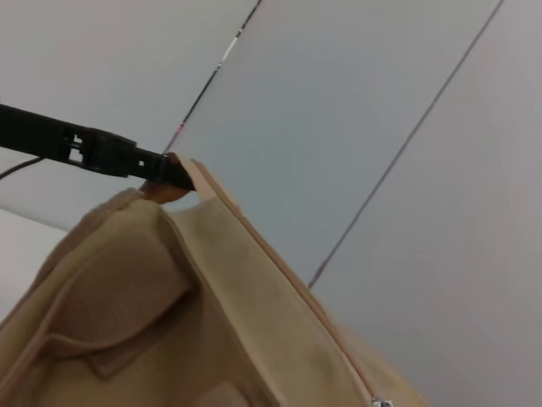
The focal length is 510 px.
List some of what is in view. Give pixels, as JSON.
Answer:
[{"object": "silver slider", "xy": [380, 400]}]

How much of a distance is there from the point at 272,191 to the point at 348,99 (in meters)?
0.149

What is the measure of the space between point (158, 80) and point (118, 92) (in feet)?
0.209

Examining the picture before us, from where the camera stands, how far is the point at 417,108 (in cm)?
56.2

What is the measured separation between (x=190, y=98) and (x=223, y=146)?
0.133m

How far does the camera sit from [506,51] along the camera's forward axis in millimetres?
519

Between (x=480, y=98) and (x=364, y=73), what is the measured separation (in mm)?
157

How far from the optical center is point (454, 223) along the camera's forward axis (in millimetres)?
491

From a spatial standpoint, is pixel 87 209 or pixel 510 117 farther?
pixel 87 209

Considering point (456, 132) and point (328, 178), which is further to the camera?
point (328, 178)

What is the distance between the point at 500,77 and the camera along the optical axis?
1.684 feet

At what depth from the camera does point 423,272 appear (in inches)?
19.39

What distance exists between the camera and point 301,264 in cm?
58.9

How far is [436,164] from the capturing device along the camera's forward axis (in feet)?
1.721

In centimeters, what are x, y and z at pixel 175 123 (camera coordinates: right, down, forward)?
(-16.6, -13.3, 84.2)

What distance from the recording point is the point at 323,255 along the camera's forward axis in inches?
22.57

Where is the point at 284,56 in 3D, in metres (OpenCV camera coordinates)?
(0.012, -0.213, 0.739)

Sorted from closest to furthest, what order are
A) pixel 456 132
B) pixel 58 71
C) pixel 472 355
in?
pixel 472 355 → pixel 456 132 → pixel 58 71
